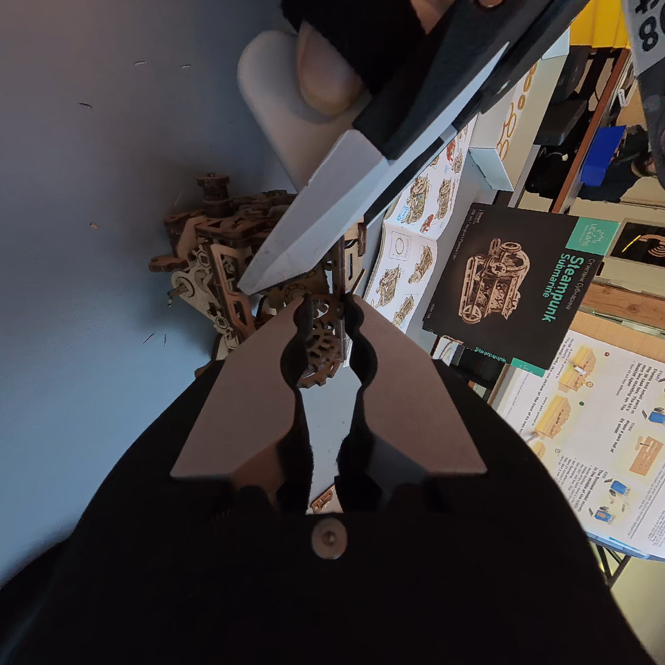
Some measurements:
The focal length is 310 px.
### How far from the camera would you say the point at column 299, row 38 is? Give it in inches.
3.3 in

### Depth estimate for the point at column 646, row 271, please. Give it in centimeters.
352.1 cm

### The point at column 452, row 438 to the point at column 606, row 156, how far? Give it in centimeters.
219.5 cm

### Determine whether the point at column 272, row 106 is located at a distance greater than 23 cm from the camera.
nope

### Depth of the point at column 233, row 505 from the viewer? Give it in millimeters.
64 mm

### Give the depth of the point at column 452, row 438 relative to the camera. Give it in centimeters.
7.1 cm

